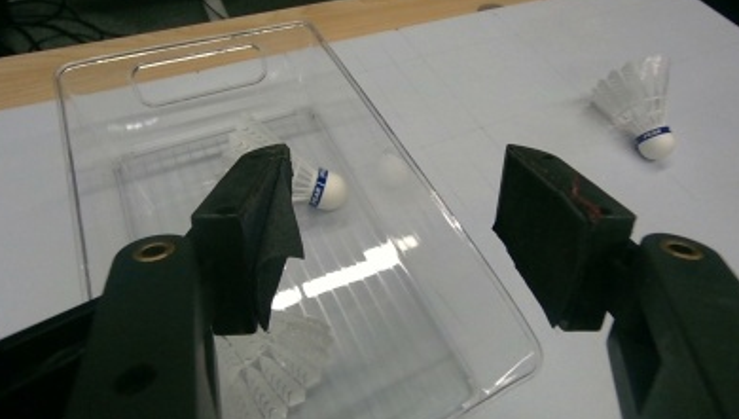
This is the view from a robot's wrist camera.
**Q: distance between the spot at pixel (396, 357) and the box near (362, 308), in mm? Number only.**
35

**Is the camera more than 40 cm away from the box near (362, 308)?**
no

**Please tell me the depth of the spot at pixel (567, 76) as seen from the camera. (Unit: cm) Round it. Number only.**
40

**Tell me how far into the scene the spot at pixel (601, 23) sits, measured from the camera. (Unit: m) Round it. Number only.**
0.46

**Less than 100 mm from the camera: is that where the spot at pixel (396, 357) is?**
no

